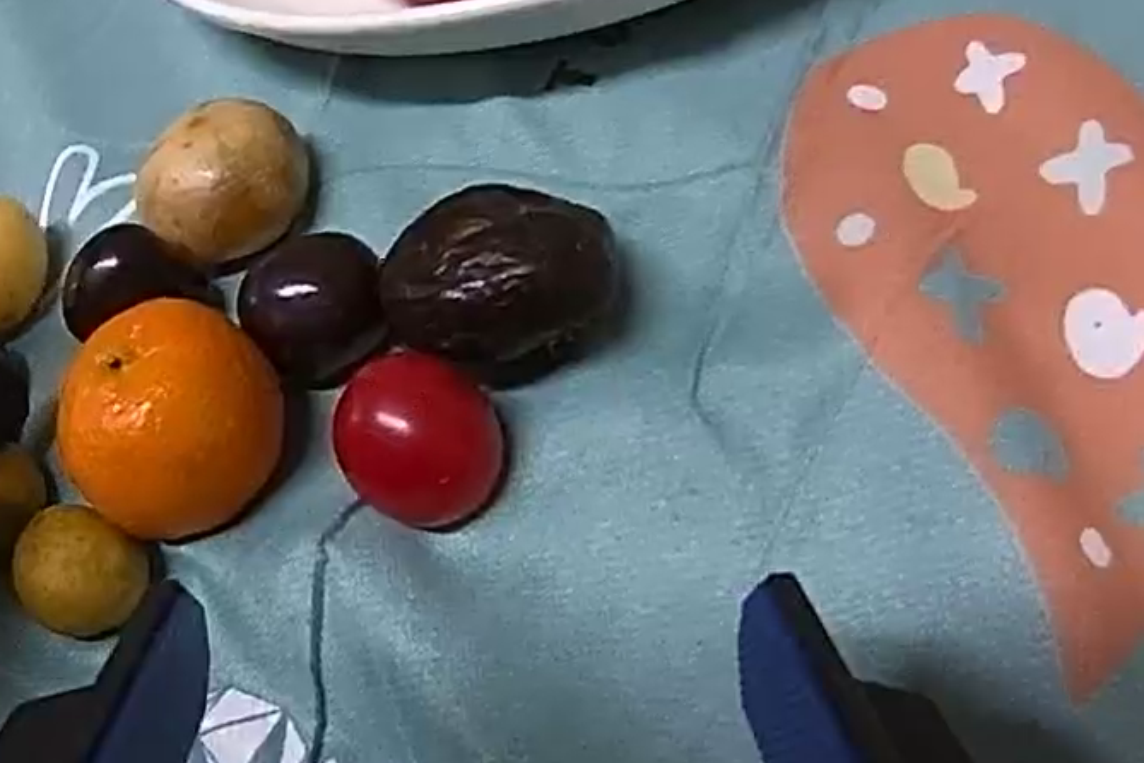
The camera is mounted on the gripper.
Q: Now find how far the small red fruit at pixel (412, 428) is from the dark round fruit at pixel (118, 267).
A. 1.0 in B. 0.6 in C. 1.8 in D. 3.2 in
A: D.
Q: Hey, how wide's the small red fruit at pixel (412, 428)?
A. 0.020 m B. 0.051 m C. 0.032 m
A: C.
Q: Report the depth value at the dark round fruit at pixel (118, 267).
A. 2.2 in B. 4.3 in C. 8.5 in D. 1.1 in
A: C.
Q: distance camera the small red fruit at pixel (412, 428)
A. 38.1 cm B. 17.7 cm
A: B.
